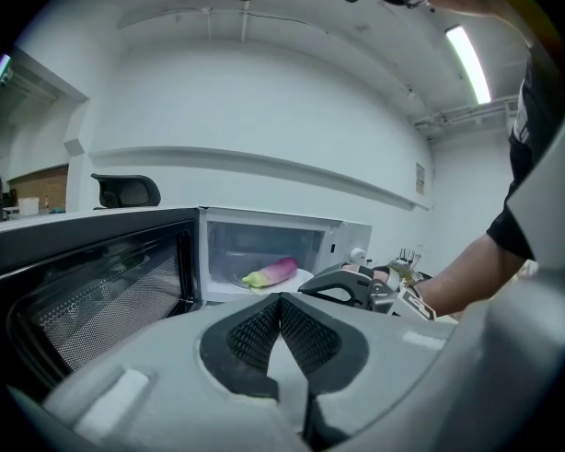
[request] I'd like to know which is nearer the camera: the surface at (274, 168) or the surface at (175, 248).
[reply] The surface at (175, 248)
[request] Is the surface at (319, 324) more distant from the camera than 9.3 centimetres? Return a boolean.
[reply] False
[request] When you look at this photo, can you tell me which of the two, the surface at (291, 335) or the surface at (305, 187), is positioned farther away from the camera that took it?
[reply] The surface at (305, 187)
